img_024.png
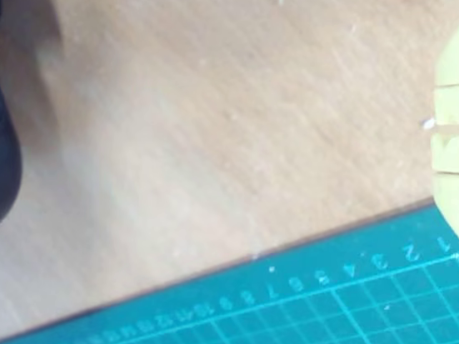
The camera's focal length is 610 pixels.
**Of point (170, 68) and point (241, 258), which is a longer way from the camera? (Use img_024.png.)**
point (241, 258)

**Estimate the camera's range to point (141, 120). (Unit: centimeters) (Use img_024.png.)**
28.8 centimeters

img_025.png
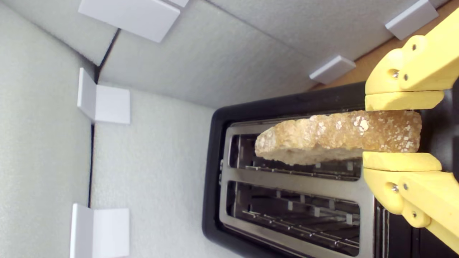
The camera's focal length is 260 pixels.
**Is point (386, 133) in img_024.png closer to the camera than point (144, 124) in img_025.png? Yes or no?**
yes

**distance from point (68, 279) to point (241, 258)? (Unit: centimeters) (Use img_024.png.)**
11.5 centimeters

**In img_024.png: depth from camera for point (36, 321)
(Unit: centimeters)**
39.5 centimeters

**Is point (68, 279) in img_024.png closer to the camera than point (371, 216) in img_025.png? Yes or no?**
no

